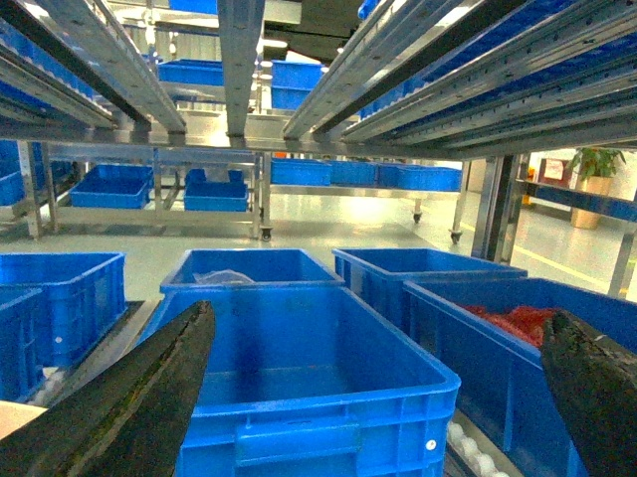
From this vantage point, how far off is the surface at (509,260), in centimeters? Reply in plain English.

The distance between the camera and the surface at (509,260) comes out to 115.3cm.

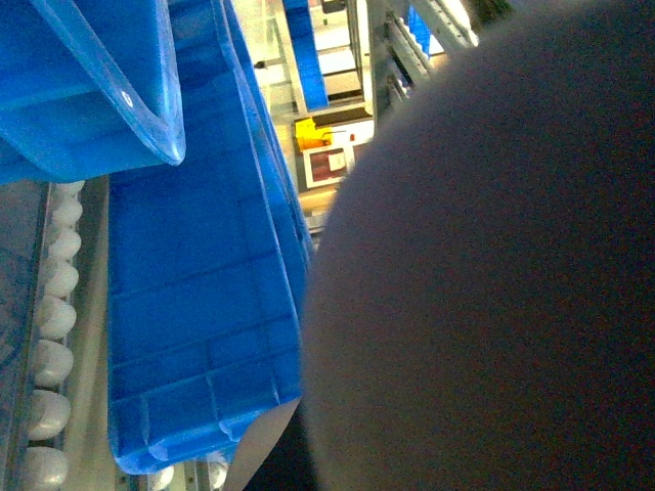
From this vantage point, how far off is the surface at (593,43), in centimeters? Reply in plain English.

The distance between the camera and the surface at (593,43) comes out to 4.9cm.

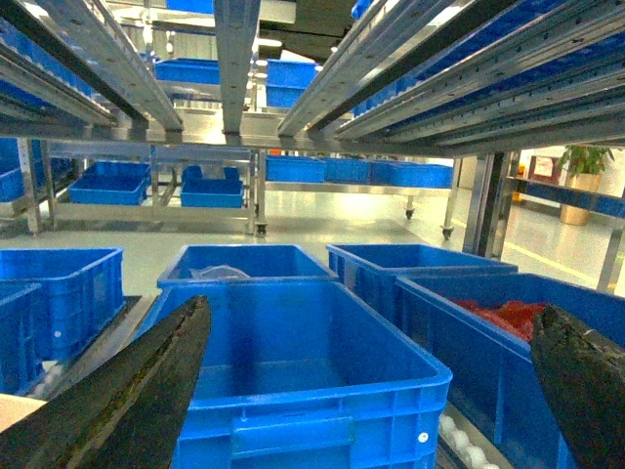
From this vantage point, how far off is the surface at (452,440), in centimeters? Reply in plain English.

The distance between the camera and the surface at (452,440) comes out to 52.3cm.

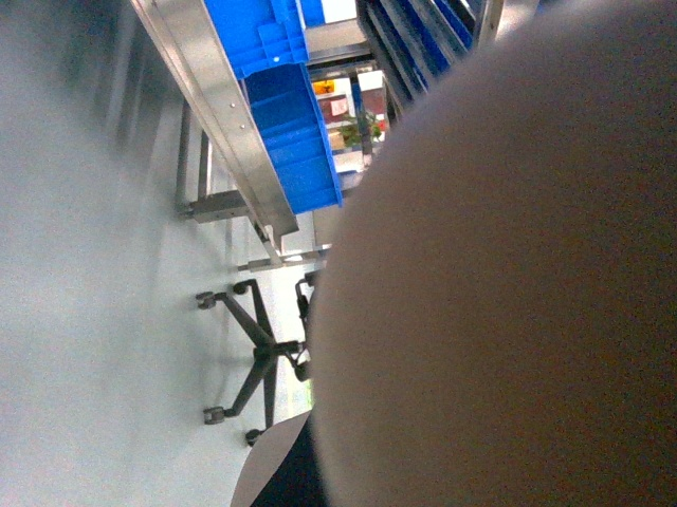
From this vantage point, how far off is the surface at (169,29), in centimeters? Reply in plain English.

The distance between the camera and the surface at (169,29) comes out to 69.7cm.

